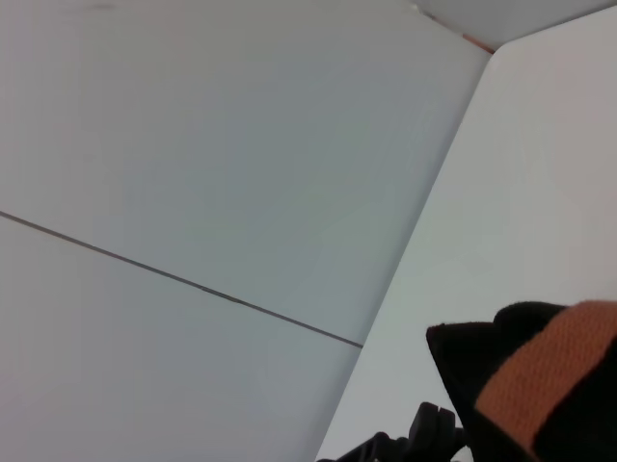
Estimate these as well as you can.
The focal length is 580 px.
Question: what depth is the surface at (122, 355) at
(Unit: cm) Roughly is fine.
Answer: I'd say 62 centimetres.

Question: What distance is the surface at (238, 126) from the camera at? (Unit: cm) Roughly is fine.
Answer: 62 centimetres, roughly.

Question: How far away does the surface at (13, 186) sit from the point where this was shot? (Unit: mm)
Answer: I'd say 572 millimetres.

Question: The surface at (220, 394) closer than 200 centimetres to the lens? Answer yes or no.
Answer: yes

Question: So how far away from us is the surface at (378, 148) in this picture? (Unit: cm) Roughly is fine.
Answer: Roughly 67 centimetres from the viewpoint.

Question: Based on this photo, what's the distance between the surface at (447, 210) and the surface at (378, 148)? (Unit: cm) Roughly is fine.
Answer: About 11 centimetres apart.

